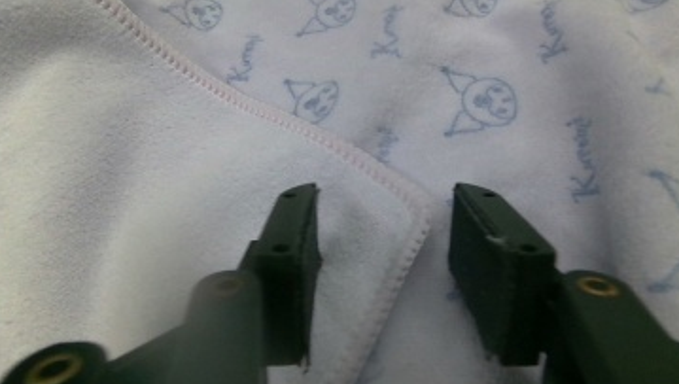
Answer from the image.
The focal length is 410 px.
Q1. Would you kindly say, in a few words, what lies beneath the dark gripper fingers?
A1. Pale, soft fabric

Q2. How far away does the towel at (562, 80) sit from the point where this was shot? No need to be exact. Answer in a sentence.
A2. It's about 132 mm away.

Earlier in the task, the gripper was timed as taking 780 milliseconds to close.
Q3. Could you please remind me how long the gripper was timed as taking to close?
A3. The gripper was timed as taking 780 milliseconds to close.

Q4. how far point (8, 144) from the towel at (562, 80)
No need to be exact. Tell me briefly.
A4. Approximately 198 mm.

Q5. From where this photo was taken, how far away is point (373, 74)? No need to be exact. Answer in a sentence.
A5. Its depth is about 158 mm.

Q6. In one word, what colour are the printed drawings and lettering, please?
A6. Blue

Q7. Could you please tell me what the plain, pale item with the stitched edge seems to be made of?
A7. It seems to be made of soft fabric.

